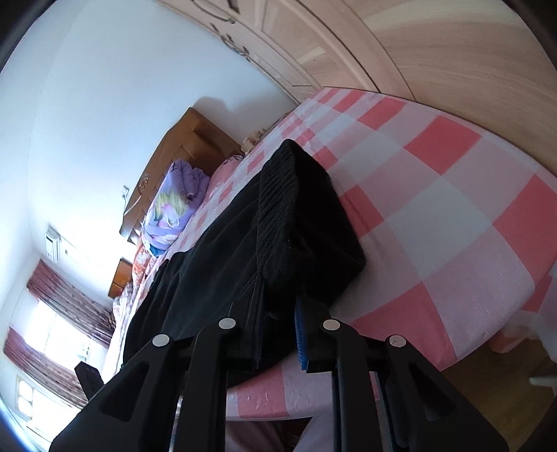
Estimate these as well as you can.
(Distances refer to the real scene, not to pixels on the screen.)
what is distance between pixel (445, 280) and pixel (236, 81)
192.0 cm
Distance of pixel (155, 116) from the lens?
152.3 cm
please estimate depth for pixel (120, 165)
175.5 cm
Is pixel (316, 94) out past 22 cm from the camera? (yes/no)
yes
